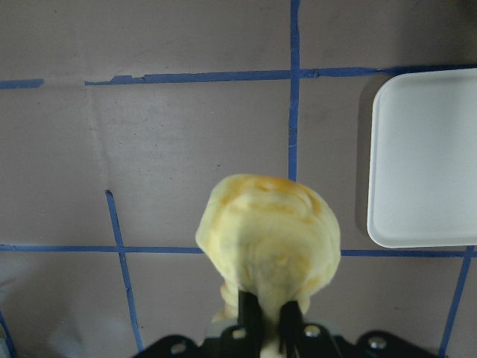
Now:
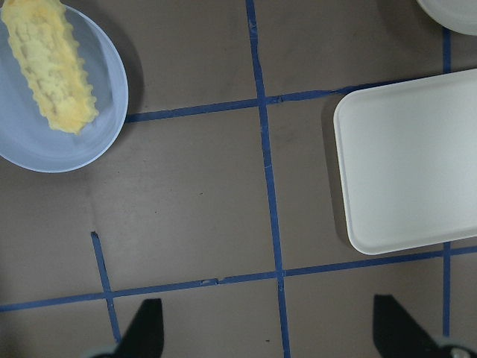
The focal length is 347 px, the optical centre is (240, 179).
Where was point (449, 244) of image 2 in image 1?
[473, 247]
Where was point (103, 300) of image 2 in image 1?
[116, 253]
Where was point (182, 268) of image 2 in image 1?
[193, 235]
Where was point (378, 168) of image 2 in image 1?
[413, 161]
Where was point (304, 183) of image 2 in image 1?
[329, 168]
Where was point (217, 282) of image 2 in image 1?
hidden
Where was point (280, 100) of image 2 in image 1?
[316, 74]
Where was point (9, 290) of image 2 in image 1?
[27, 234]
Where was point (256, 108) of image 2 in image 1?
[288, 81]
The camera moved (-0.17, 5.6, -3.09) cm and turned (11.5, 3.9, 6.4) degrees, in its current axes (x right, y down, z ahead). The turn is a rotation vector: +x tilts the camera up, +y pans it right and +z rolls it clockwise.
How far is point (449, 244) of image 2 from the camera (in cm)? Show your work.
Same point in image 1: (473, 247)
Lens distortion: small
Without the rotation = (473, 247) rotated by (-11.5, -3.9, -6.4) degrees = (461, 292)
Shift in y = 292 − 244 = 48 px
Pixels from centre = 292 − 179 = 113 px
Depth = (focal length × move down − pixels from centre × move ahead) / shift = (347 × 5.6 − 113 × (-3.09)) / 48 = (1943.2 − (-349.17)) / 48 = 2292.37 / 48 = 47.8 cm
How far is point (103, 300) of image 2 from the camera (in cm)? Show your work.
Same point in image 1: (116, 253)
Lens distortion: small
Without the rotation = (116, 253) rotated by (-11.5, -3.9, -6.4) degrees = (93, 350)
Shift in y = 350 − 300 = 50 px
Pixels from centre = 350 − 179 = 171 px
Depth = (focal length × move down − pixels from centre × move ahead) / shift = (347 × 5.6 − 171 × (-3.09)) / 50 = (1943.2 − (-528.39)) / 50 = 2471.59 / 50 = 49.4 cm
